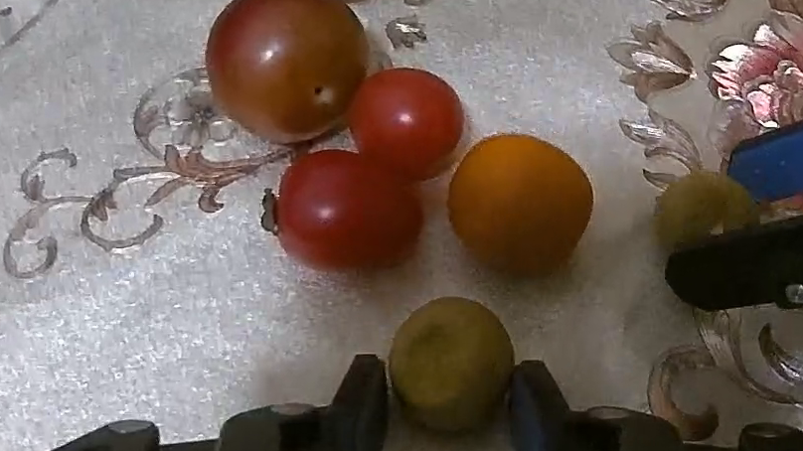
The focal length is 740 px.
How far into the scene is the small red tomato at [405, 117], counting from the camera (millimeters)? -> 173 millimeters
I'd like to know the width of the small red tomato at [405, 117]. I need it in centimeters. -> 2.7 centimeters
